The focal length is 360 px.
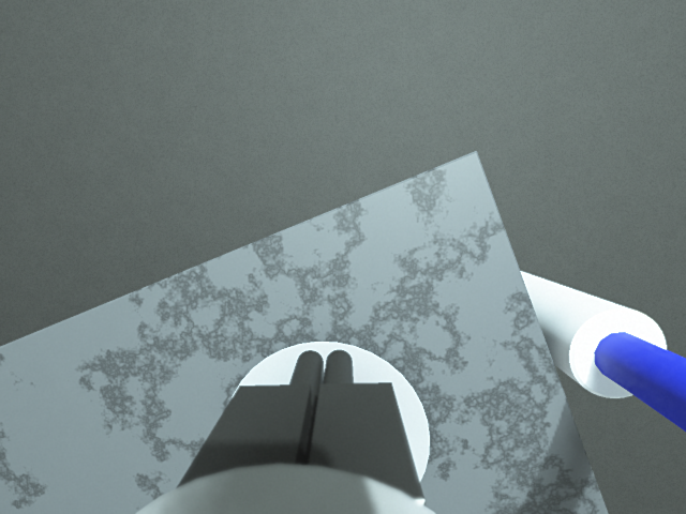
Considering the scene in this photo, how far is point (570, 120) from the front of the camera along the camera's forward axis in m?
1.097

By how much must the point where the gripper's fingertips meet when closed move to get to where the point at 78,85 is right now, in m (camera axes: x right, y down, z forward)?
(-0.845, -0.605, 1.010)

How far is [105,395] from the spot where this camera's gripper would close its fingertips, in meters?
0.370

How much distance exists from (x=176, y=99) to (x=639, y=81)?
142.0cm

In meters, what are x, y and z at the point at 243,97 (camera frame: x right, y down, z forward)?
(-0.314, -0.504, 1.139)

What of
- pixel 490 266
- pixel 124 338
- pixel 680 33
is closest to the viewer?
pixel 490 266

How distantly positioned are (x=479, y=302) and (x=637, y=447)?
132.7 centimetres

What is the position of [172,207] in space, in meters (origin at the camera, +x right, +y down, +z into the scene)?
(-0.566, -0.165, 1.191)

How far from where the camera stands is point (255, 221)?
1182mm

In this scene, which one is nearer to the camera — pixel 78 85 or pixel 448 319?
pixel 448 319

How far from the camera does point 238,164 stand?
45.82 inches

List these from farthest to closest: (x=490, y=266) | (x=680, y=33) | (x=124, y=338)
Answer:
(x=680, y=33)
(x=124, y=338)
(x=490, y=266)

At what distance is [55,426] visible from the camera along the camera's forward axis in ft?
1.332

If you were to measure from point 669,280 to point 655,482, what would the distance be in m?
0.692

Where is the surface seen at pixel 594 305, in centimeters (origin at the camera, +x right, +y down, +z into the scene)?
(25.3, 4.9, 36.2)

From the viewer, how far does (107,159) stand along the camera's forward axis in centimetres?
118.4

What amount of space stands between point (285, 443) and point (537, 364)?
1.202 feet

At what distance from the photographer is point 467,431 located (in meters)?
0.382

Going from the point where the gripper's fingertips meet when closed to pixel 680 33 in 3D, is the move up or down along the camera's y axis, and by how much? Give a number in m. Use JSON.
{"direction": "up", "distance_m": 0.705}

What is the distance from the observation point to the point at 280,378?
0.374 m

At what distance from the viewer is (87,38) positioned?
3.750ft

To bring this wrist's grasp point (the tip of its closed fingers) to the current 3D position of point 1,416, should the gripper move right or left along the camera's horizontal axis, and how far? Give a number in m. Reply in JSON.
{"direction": "left", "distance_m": 0.379}

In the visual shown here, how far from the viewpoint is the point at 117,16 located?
1.131m

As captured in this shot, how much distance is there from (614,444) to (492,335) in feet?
4.117

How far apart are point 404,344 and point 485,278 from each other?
105mm

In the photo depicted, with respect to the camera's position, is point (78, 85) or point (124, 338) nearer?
point (124, 338)

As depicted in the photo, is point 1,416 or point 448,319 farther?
point 1,416
